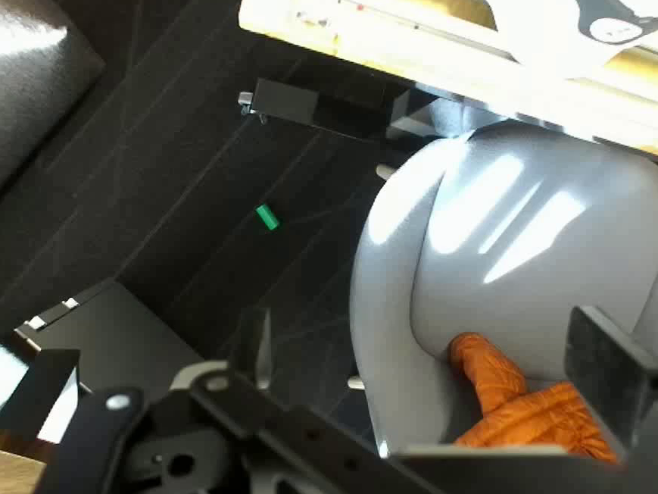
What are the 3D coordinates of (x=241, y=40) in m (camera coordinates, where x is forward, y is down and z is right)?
(1.255, -0.464, -0.196)

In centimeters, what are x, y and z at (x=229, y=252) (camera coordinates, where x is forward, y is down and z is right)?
(131.4, 1.4, -23.6)

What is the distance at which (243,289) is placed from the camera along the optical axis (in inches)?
52.09

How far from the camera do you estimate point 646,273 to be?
39.88 inches

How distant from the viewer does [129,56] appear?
1.234 meters

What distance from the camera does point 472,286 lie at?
101.1 centimetres

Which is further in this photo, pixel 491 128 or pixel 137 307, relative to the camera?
pixel 137 307

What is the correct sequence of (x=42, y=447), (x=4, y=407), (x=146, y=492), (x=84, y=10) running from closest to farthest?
(x=146, y=492)
(x=42, y=447)
(x=4, y=407)
(x=84, y=10)

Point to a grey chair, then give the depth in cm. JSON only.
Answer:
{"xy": [541, 246], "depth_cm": 99.6}

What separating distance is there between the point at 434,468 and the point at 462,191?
902 millimetres

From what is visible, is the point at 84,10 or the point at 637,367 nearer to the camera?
the point at 637,367

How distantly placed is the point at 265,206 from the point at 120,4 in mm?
541

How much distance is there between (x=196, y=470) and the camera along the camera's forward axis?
0.373 ft

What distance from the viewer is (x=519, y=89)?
584 mm

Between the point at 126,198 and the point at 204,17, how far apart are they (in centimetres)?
44.5

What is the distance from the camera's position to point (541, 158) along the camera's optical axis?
942 mm

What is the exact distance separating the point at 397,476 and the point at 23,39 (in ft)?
3.510

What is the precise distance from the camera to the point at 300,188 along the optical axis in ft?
4.321
